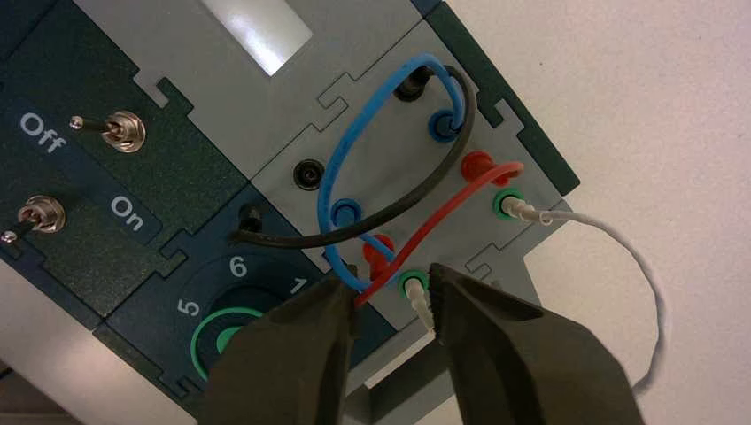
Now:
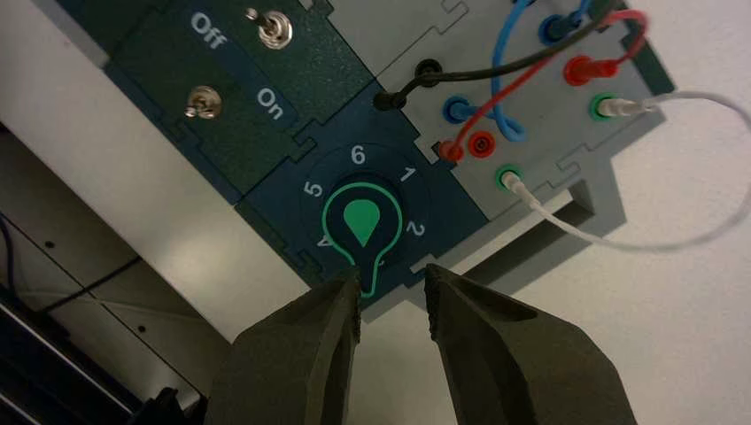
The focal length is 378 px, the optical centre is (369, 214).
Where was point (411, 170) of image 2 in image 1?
[302, 281]
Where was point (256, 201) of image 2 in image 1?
[120, 324]
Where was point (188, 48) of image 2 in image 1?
[16, 153]
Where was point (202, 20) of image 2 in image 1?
[33, 121]
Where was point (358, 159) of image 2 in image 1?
[238, 272]
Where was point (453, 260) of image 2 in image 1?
[363, 376]
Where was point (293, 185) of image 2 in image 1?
[164, 304]
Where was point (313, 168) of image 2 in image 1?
[187, 284]
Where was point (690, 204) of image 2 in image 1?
[619, 275]
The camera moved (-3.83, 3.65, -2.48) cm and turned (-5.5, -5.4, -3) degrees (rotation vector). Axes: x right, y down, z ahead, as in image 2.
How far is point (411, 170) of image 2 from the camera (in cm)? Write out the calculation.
Same point in image 1: (302, 281)
Lens distortion: small
Without the rotation = (302, 281) rotated by (5.5, 5.4, 3) degrees = (336, 241)
Parallax in x = 336 - 411 = -75 px
Pixels from centre = 336 - 369 = -33 px
Depth = (focal length * move right - pixels from centre * move ahead) / parallax = (378 * (-3.83) - (-33) * (-2.48)) / (-75) = (-1447.74 - 81.84) / (-75) = -1529.58 / (-75) = 20.4 cm
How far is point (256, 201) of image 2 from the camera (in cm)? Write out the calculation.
Same point in image 1: (120, 324)
Lens distortion: small
Without the rotation = (120, 324) rotated by (5.5, 5.4, 3) degrees = (169, 270)
Parallax in x = 169 - 256 = -87 px
Pixels from centre = 169 - 369 = -200 px
Depth = (focal length * move right - pixels from centre * move ahead) / parallax = (378 * (-3.83) - (-200) * (-2.48)) / (-87) = (-1447.74 - 496) / (-87) = -1943.74 / (-87) = 22.3 cm
